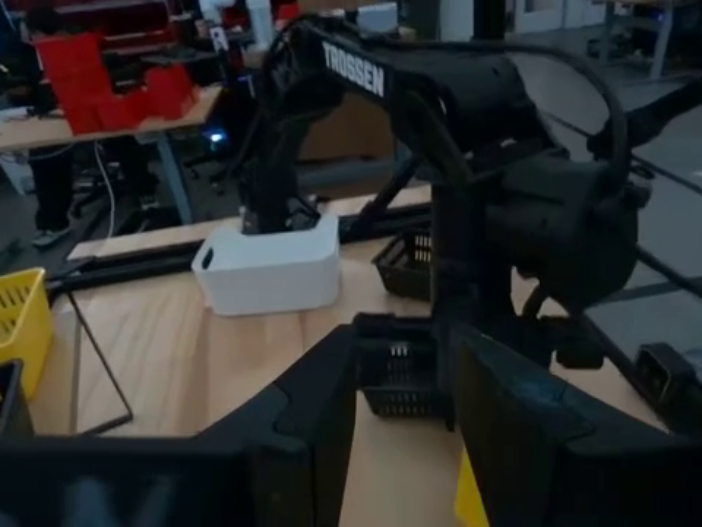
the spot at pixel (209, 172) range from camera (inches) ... 149.1
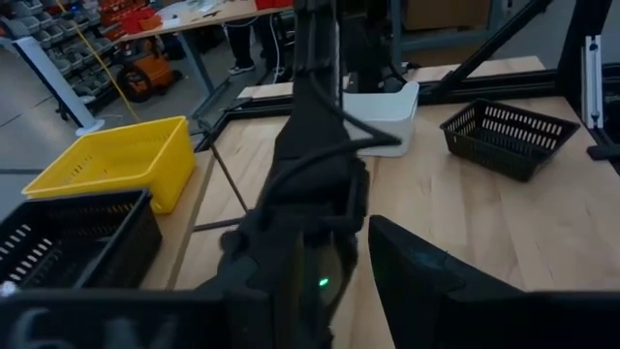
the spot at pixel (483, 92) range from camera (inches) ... 25.4
